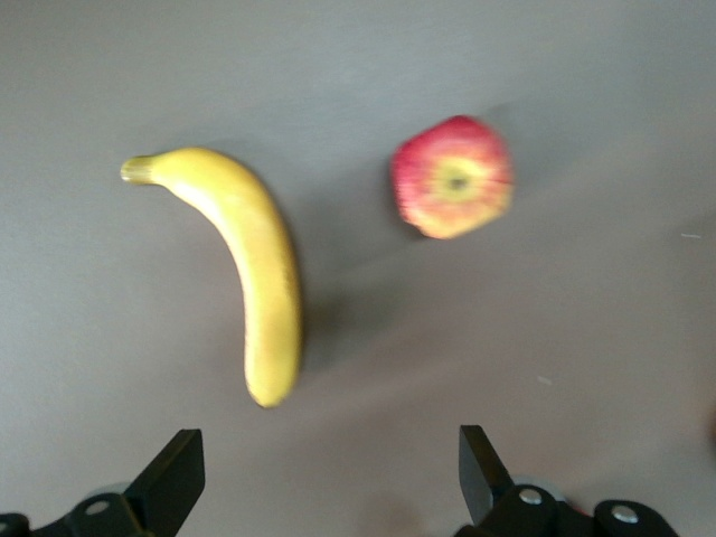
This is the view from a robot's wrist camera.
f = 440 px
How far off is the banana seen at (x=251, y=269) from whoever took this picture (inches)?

11.0 inches

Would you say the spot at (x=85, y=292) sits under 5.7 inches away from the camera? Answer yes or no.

no

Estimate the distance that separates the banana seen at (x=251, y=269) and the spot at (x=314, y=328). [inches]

2.8 inches

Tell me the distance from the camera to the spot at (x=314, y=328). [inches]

12.6 inches

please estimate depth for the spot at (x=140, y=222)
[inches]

11.7 inches

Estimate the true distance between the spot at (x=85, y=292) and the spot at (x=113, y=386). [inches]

3.0 inches

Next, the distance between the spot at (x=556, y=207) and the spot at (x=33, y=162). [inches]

14.0 inches

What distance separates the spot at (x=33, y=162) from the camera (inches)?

11.2 inches

